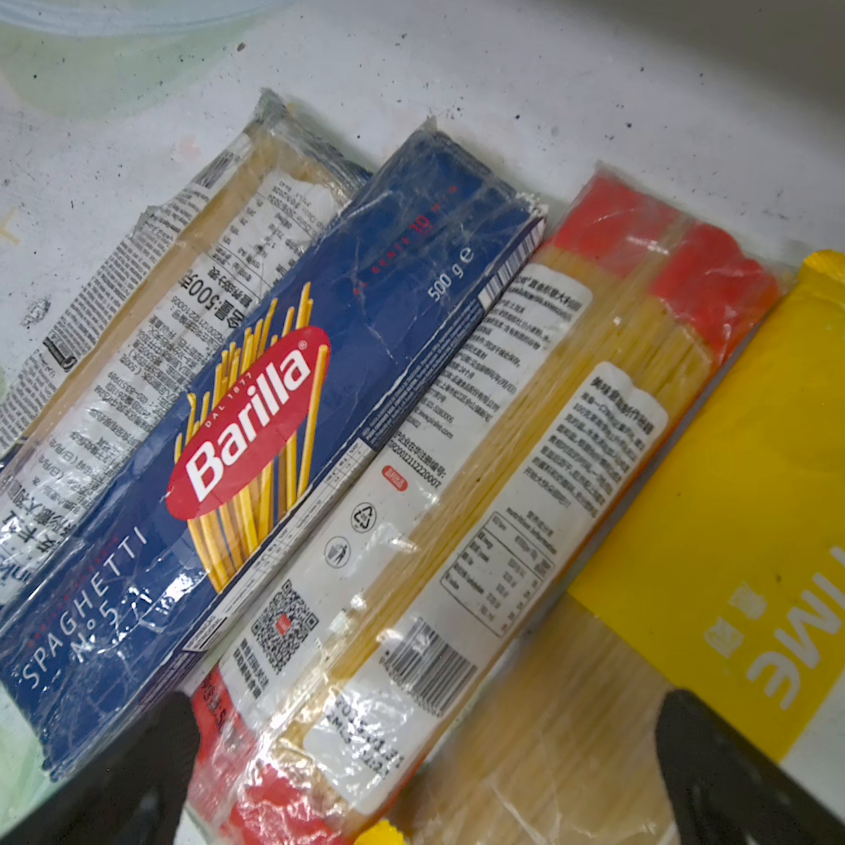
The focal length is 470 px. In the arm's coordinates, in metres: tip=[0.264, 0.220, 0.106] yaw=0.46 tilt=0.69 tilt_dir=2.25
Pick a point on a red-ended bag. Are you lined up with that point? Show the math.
Red-ended bag: pixel (532, 453)
Going straight down, the gripper lands at: (458, 651)
Gap right in the image ~ 0.027 m
Gap up in the image ~ 0.061 m
Image right, in the arm's axes = (cos(yaw), sin(yaw)) = (cos(0.46), sin(0.46)) = (0.896, 0.444)
Image up, in the arm's axes = (-sin(yaw), cos(yaw)) = (-0.444, 0.896)
Move = gap right * image right + gap up * image up = 0.027 * (0.896, 0.444) + 0.061 * (-0.444, 0.896) = (-0.003, 0.067) m
New position = tip + move = (0.264, 0.220) + (-0.003, 0.067) = (0.261, 0.287) m
Distance to move = sqrt((-0.003)**2 + 0.067**2) = 0.067 m
Lined up (within 0.02 m)? 0.067 >= 0.02, so no
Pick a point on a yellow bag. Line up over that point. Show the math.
Yellow bag: pixel (824, 512)
Going straight down, the gripper lands at: (458, 651)
Gap right in the image ~ 0.117 m
Gap up in the image ~ 0.041 m
Image right, in the arm's axes = (cos(yaw), sin(yaw)) = (cos(0.46), sin(0.46)) = (0.896, 0.444)
Image up, in the arm's axes = (-sin(yaw), cos(yaw)) = (-0.444, 0.896)
Move = gap right * image right + gap up * image up = 0.117 * (0.896, 0.444) + 0.041 * (-0.444, 0.896) = (0.087, 0.089) m
New position = tip + move = (0.264, 0.220) + (0.087, 0.089) = (0.351, 0.309) m
Distance to move = sqrt(0.087**2 + 0.089**2) = 0.124 m
Lined up before moving (within 0.02 m)? 0.124 >= 0.02, so no
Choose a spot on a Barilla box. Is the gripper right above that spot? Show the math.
Barilla box: pixel (277, 439)
Going straight down, the gripper lands at: (458, 651)
Gap right in the image ~ -0.064 m
Gap up in the image ~ 0.069 m
Image right, in the arm's axes = (cos(yaw), sin(yaw)) = (cos(0.46), sin(0.46)) = (0.896, 0.444)
Image up, in the arm's axes = (-sin(yaw), cos(yaw)) = (-0.444, 0.896)
Move = gap right * image right + gap up * image up = -0.064 * (0.896, 0.444) + 0.069 * (-0.444, 0.896) = (-0.088, 0.033) m
New position = tip + move = (0.264, 0.220) + (-0.088, 0.033) = (0.176, 0.253) m
Distance to move = sqrt((-0.088)**2 + 0.033**2) = 0.094 m
Lined up (within 0.02 m)? 0.094 >= 0.02, so no
